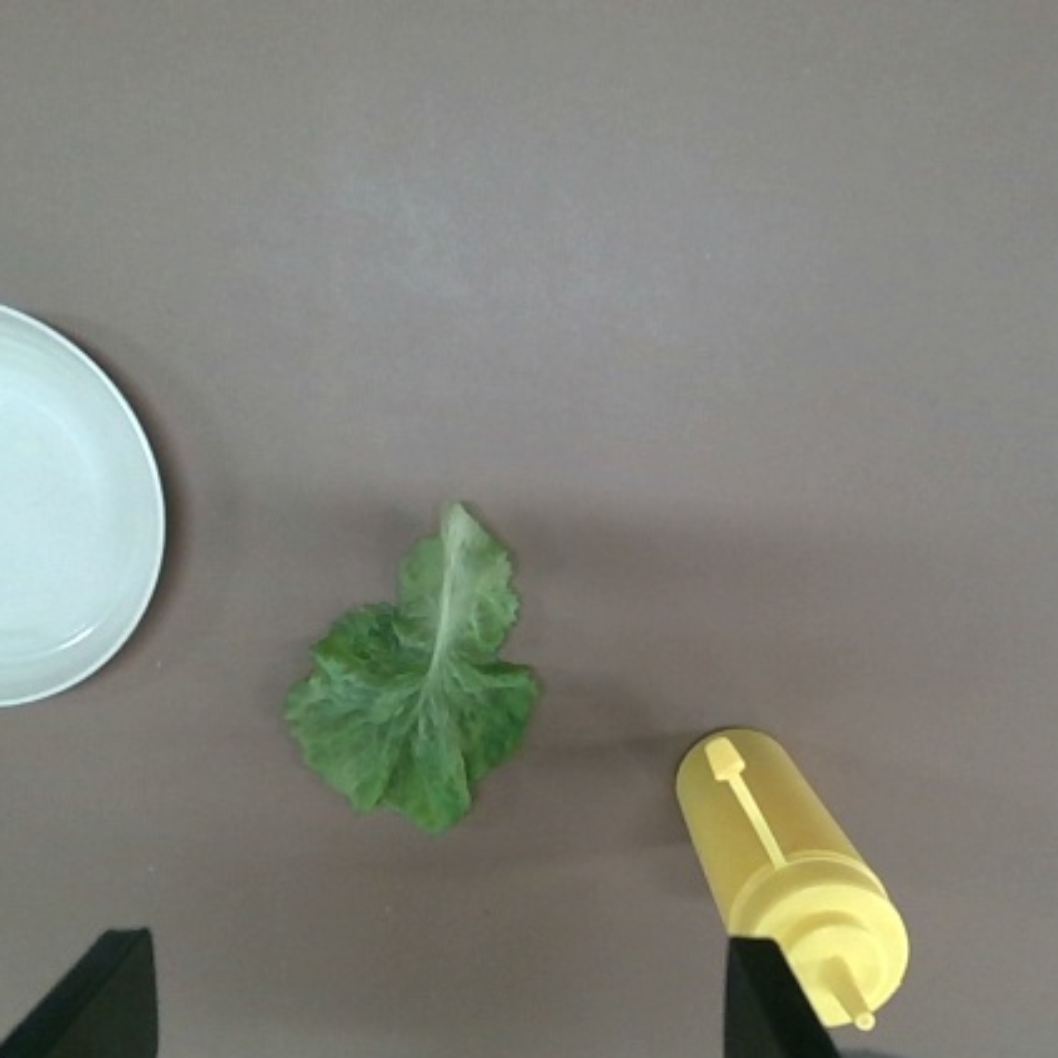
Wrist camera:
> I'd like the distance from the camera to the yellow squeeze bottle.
360 millimeters
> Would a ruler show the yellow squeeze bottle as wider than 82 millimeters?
No
